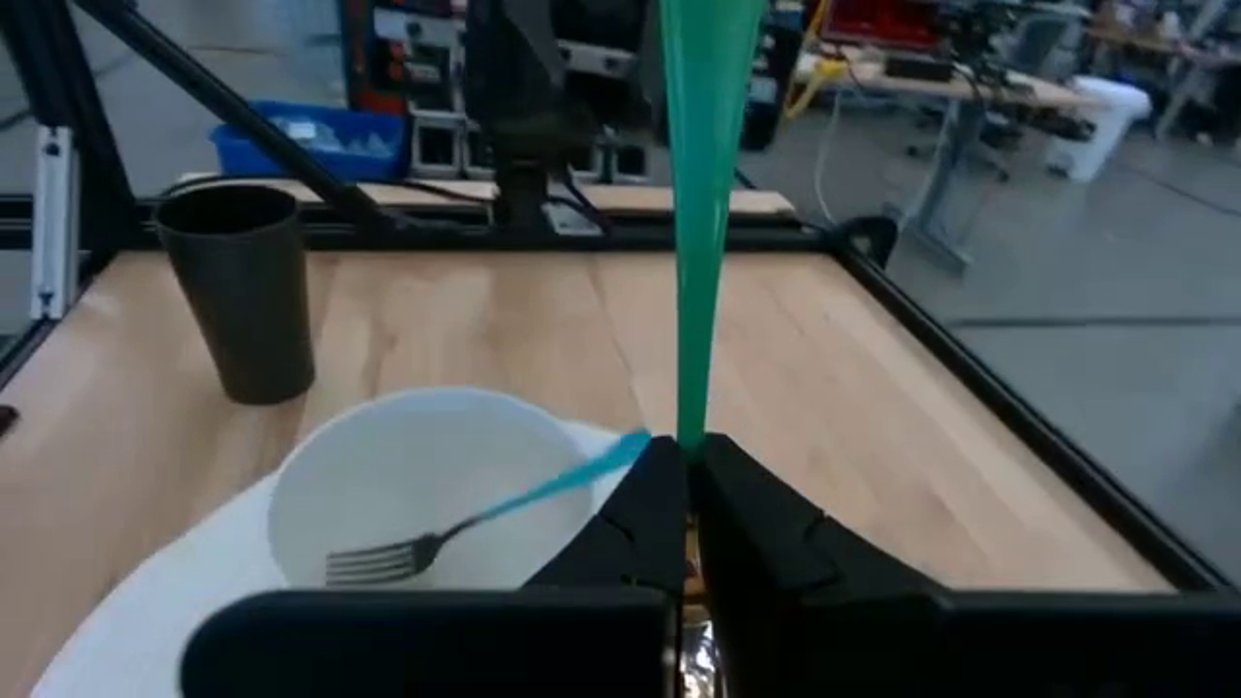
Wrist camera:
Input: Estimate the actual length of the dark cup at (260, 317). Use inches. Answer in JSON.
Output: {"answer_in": 5.6}
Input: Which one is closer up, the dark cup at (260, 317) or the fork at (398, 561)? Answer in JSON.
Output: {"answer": "fork"}
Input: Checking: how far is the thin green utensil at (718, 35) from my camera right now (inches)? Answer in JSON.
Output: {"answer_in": 3.4}
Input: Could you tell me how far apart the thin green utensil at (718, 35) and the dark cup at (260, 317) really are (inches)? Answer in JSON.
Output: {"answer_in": 14.9}
